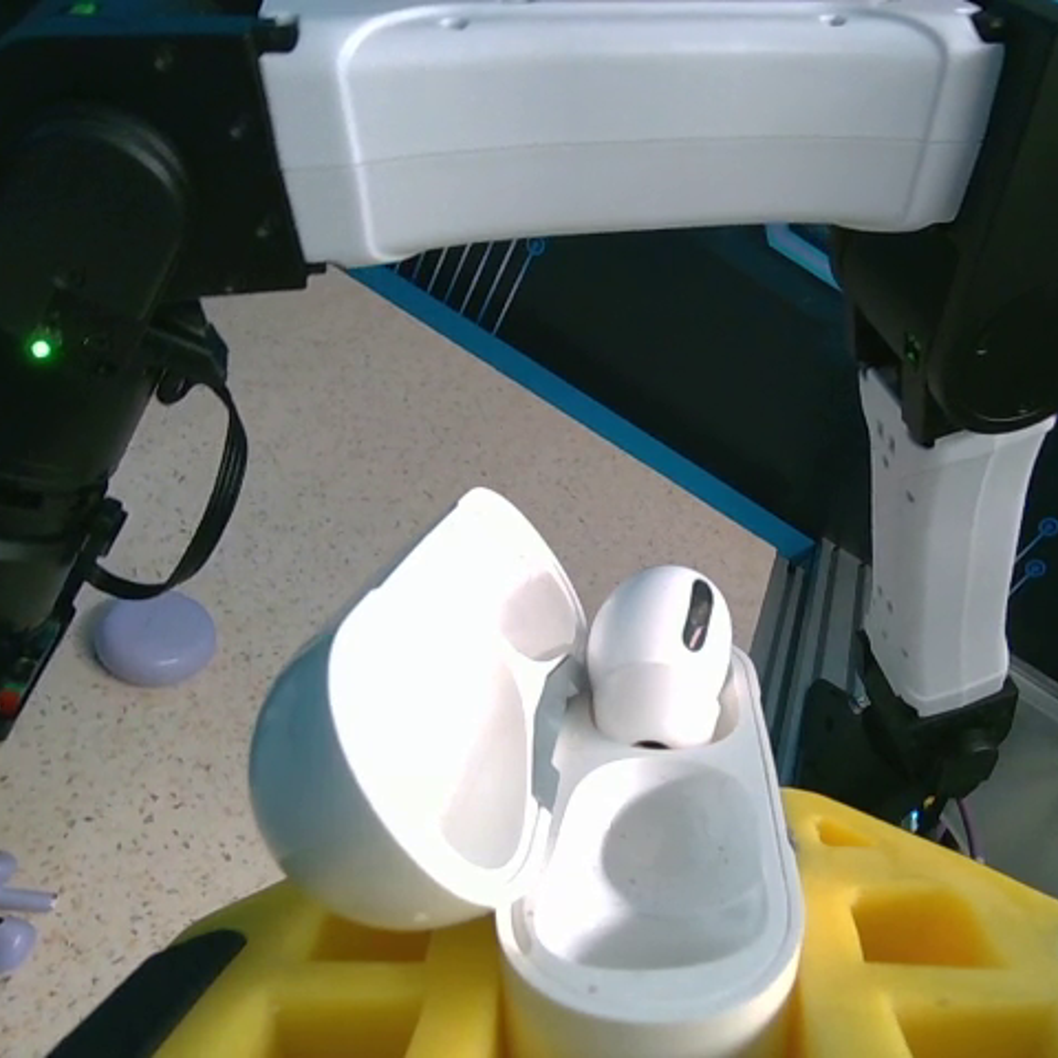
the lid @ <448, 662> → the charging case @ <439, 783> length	1.3 centimetres
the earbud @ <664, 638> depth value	8.6 centimetres
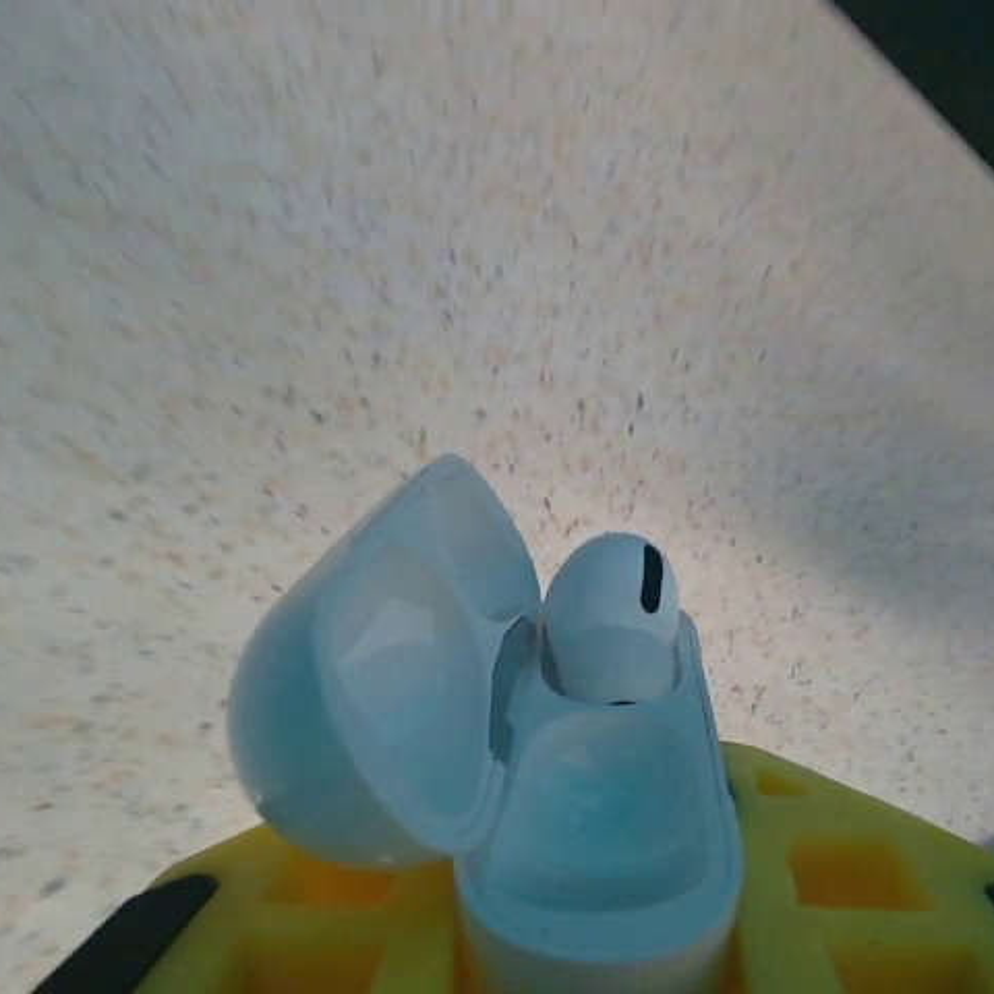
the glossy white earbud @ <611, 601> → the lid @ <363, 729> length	3.1 centimetres
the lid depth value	5.6 centimetres
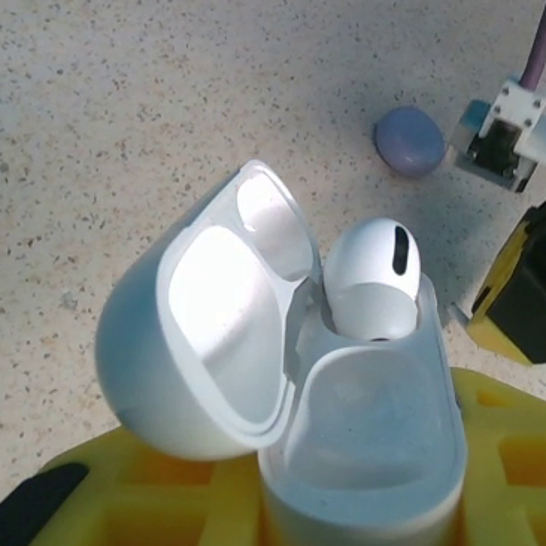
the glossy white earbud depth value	8.2 centimetres
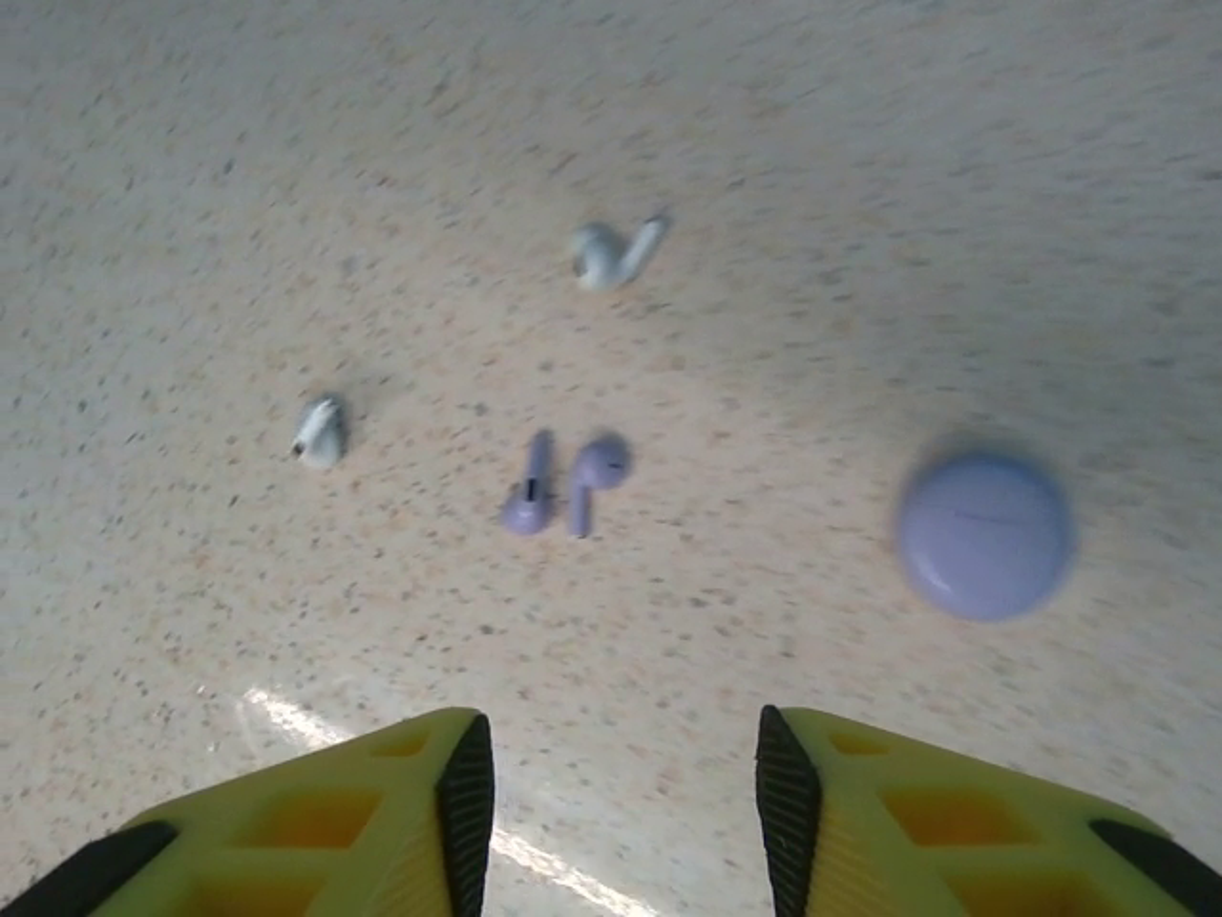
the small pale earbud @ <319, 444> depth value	24.9 centimetres
